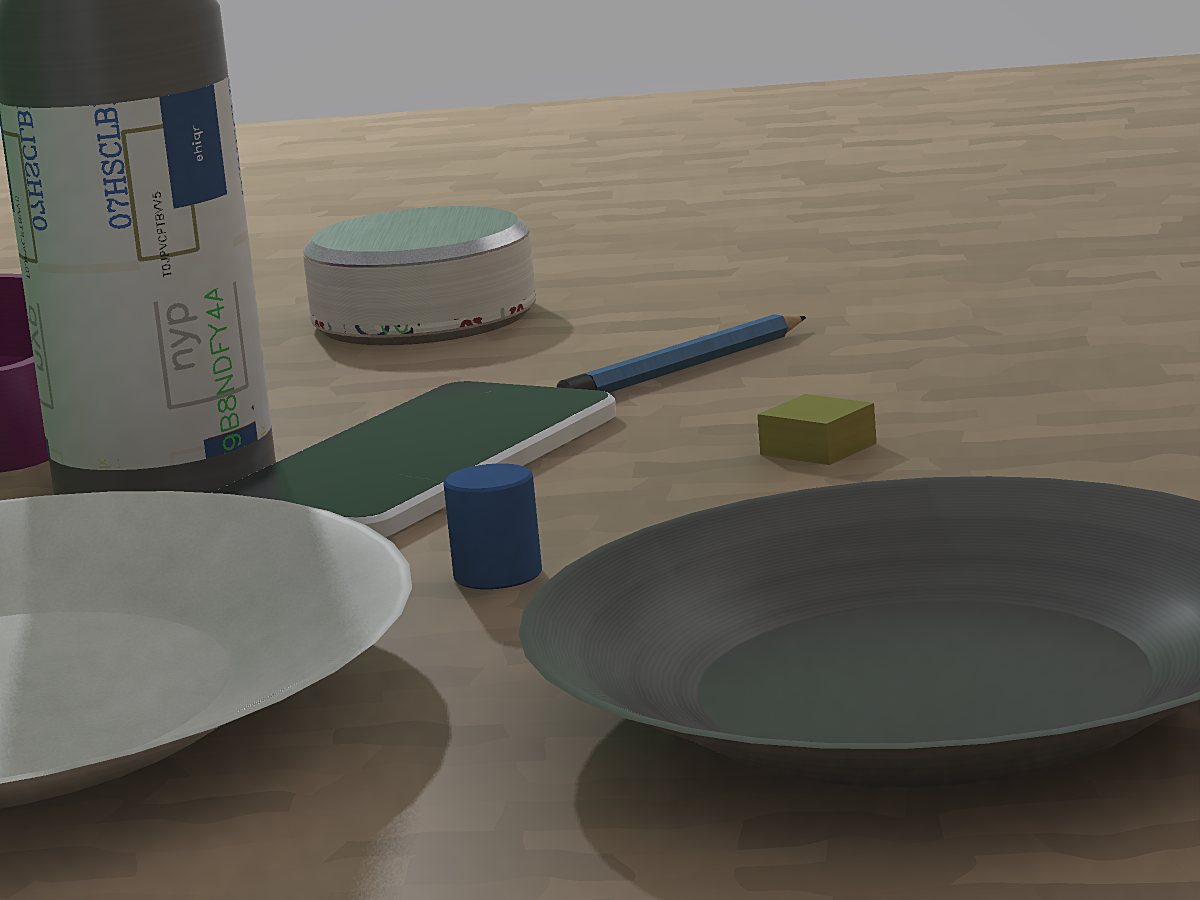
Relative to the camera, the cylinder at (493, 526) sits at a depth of 78.4 cm.
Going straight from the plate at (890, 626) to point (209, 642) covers 17.6 cm.
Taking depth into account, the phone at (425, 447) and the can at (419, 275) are 16.6 cm apart.
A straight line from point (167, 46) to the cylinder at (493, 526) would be 18.3 cm long.
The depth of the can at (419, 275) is 105.4 cm.
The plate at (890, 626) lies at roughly 72.3 cm from the camera.
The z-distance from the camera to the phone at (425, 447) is 90.0 cm.
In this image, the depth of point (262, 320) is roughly 112.4 cm.
